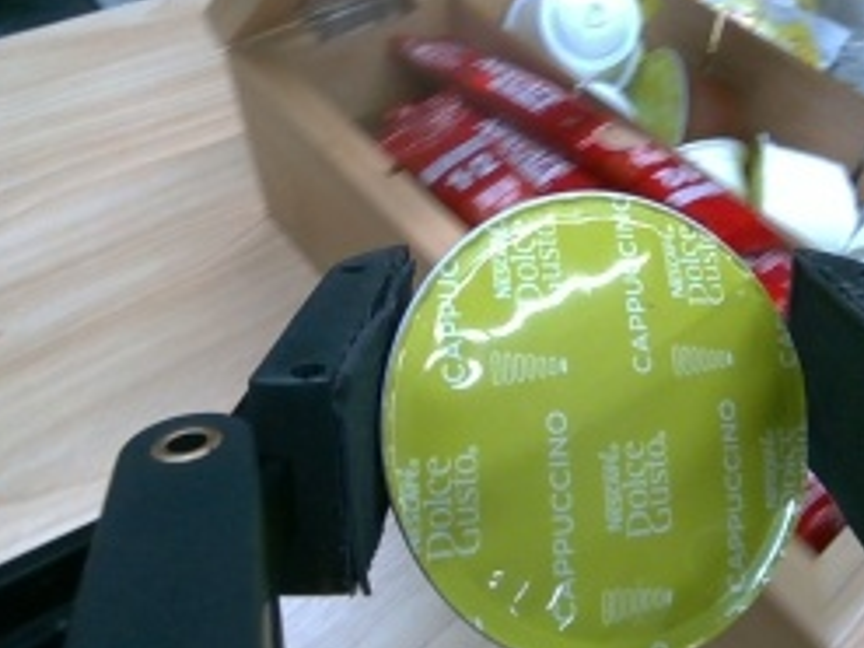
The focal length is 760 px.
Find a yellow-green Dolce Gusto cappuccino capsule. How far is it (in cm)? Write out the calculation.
Pixel: (599, 439)
Edge pixels: (386, 432), (802, 432)
Apparent size = 802 − 386 = 416 px
Actual size ≈ 4.3 cm
Depth = focal length × actual size / apparent size = 760 × 4.3 / 416 = 7.9 cm
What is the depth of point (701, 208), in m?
0.193
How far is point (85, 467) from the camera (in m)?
0.222
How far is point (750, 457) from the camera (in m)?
0.078
